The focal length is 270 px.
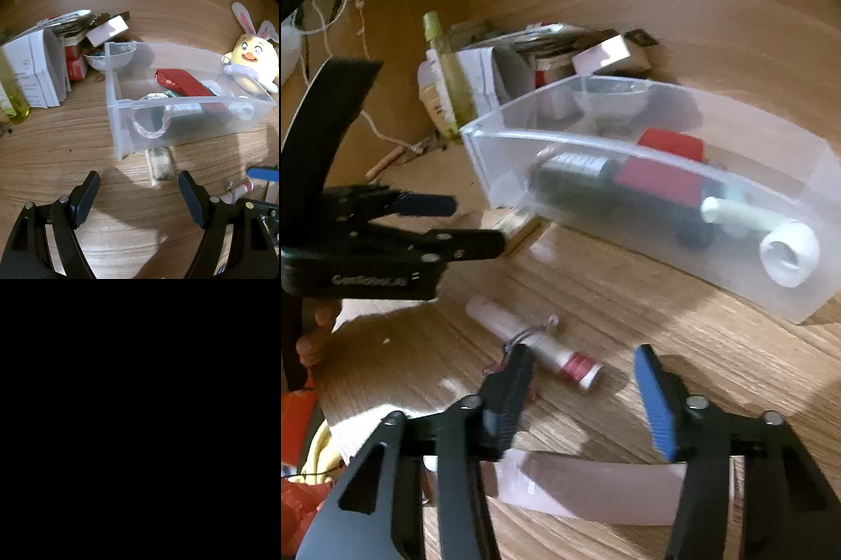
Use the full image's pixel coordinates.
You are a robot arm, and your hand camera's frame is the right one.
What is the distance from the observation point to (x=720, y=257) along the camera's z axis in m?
0.126

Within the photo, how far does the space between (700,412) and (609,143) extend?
11.8cm

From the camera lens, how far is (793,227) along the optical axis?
0.265ft

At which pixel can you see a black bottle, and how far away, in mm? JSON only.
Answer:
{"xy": [573, 181], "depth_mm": 150}

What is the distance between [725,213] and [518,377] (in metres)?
0.113

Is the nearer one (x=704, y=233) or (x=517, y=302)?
(x=704, y=233)

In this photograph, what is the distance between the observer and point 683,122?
0.205m

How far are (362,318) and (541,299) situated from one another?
0.523 feet

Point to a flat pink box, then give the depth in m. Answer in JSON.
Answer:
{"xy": [590, 487], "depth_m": 0.087}

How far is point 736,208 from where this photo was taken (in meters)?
0.097

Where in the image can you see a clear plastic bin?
(814, 302)

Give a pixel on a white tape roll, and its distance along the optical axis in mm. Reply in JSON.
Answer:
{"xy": [789, 254], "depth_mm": 92}

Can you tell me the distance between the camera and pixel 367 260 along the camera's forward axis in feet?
0.301

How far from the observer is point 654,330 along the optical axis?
0.450 ft

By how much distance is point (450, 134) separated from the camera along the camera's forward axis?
0.342 meters

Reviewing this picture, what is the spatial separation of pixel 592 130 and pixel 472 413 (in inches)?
11.75

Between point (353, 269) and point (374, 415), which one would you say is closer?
point (353, 269)

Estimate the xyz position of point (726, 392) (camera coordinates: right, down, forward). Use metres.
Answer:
(0.084, 0.058, 0.108)

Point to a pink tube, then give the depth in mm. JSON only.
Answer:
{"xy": [539, 340], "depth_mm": 130}

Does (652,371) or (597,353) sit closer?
(652,371)

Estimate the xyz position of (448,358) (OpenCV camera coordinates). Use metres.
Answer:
(-0.069, 0.047, 0.146)

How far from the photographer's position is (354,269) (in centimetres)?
8.9
